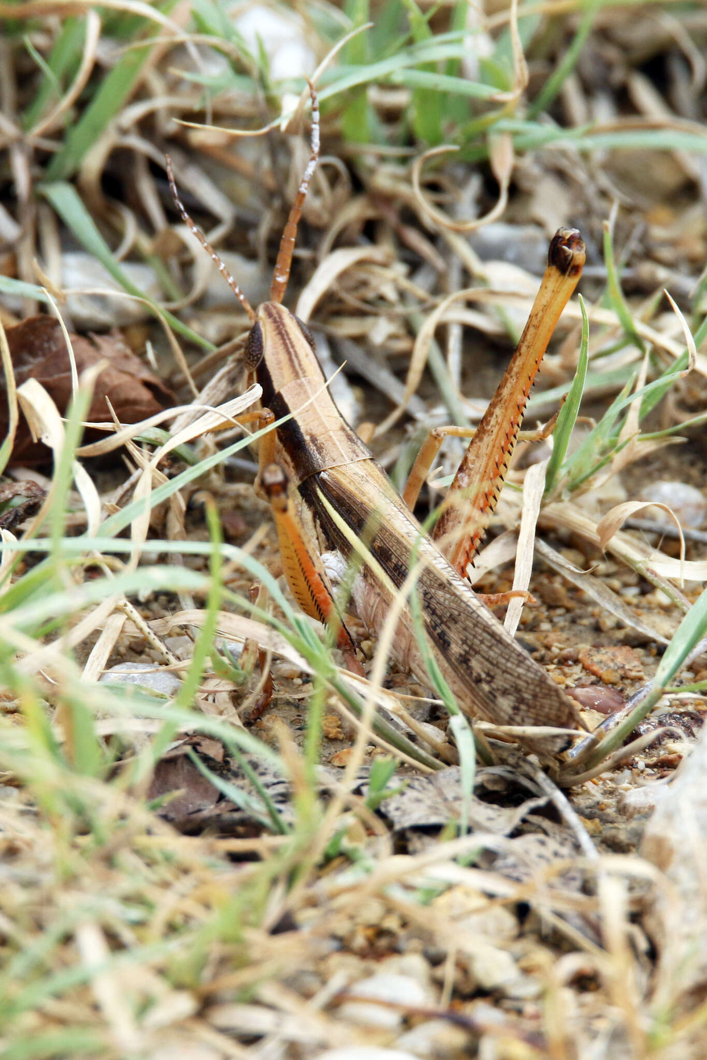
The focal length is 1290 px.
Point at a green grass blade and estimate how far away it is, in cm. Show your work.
Position in the image: (568, 409)
Edges: (547, 494), (583, 299)
Apparent span = sqrt((583 - 547)^2 + (494 - 299)^2) = 198 px
Real span: about 1.6 cm
Distance from the camera = focal length * real span / apparent span = 1290 * 1.6 / 198 = 10.4 cm
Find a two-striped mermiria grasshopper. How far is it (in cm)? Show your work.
Position in the image: (379, 518)
Edges: (316, 100), (533, 746)
Apparent span = sqrt((533 - 316)^2 + (746 - 100)^2) = 681 px
Real span: about 5.3 cm
Distance from the camera = focal length * real span / apparent span = 1290 * 5.3 / 681 = 10.0 cm
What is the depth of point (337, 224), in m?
0.134
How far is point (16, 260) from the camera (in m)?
0.131
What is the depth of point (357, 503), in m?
0.100
